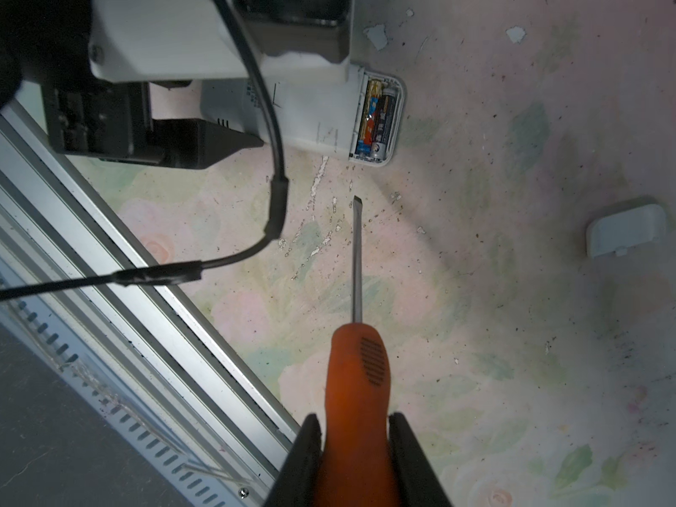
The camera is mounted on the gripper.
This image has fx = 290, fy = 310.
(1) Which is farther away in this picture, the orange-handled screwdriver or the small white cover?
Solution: the small white cover
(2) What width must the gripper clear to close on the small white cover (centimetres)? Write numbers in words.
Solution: three centimetres
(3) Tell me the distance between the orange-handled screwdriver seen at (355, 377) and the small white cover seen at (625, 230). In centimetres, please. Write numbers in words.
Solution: twenty-six centimetres
